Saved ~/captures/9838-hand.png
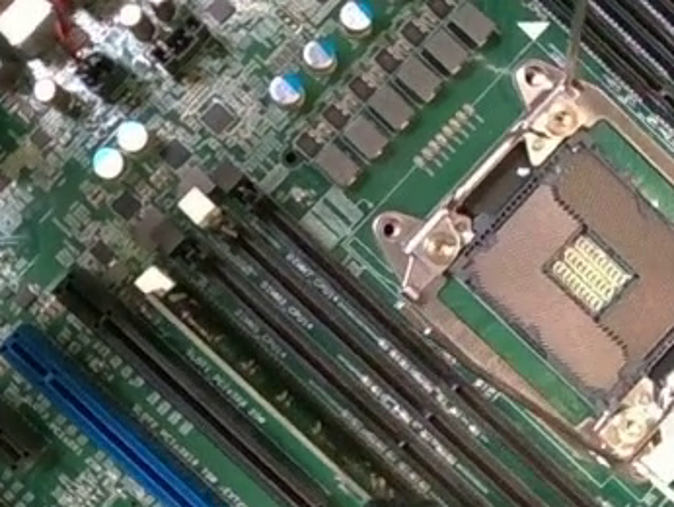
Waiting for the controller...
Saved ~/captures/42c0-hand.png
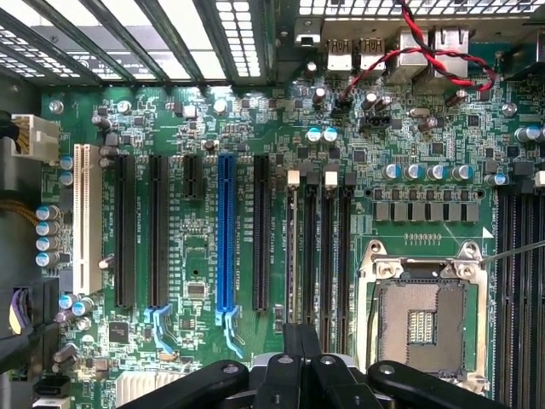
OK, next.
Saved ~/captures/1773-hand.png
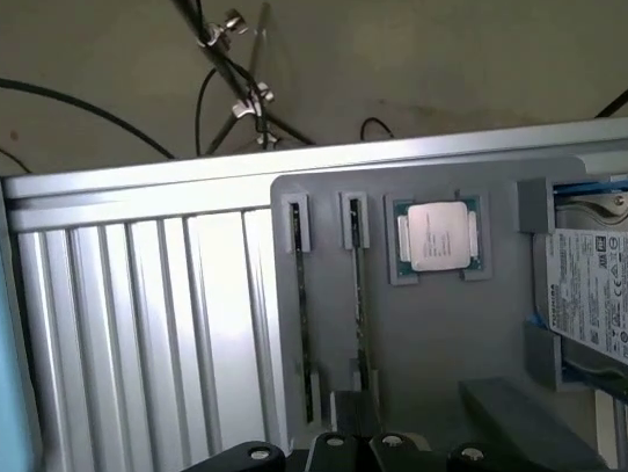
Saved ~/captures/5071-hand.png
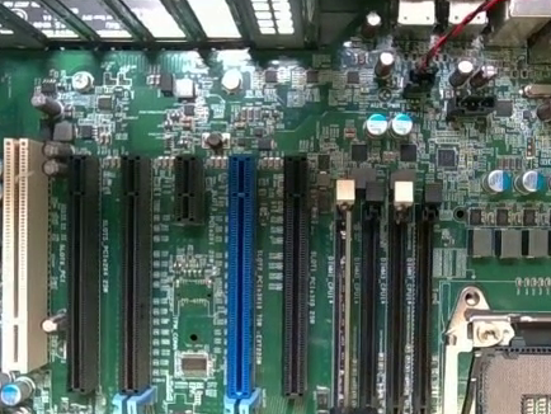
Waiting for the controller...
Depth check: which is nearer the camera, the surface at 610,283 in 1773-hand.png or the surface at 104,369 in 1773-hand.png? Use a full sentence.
Between the surface at 104,369 in 1773-hand.png and the surface at 610,283 in 1773-hand.png, the nearer to the camera turns out to be the surface at 610,283 in 1773-hand.png.
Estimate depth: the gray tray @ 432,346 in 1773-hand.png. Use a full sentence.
The picture puts the gray tray @ 432,346 in 1773-hand.png at a depth of 30.1 cm.
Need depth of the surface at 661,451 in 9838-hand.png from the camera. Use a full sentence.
The distance between the lens and the surface at 661,451 in 9838-hand.png is 19.7 cm.
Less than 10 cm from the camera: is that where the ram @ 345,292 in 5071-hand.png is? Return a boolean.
false
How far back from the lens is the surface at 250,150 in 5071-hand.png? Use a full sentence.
The camera is separated from the surface at 250,150 in 5071-hand.png by 19.7 cm.
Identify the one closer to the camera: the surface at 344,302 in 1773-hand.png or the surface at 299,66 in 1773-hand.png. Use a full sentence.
Weighing the surface at 344,302 in 1773-hand.png against the surface at 299,66 in 1773-hand.png for camera distance, the nearer is the surface at 344,302 in 1773-hand.png.
